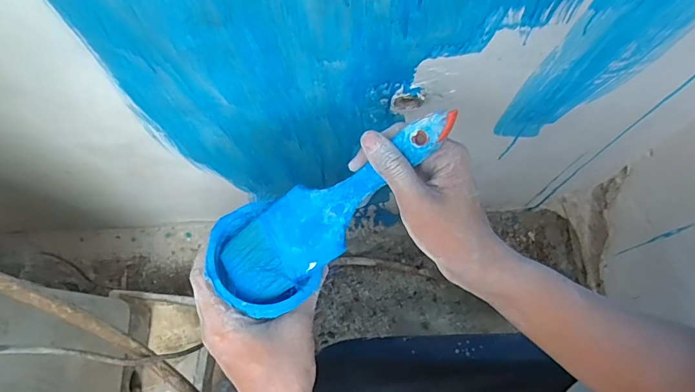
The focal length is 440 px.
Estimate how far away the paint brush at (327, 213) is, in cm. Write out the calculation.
Edges: (226, 275), (457, 116)
Physical size across the line of sight ≈ 20.8 cm
Size in the image = √((457 - 226)² + (275 - 116)²) = 280 px
Distance from the camera = focal length × physical size / size in the image = 440 × 20.8 / 280 = 32.7 cm
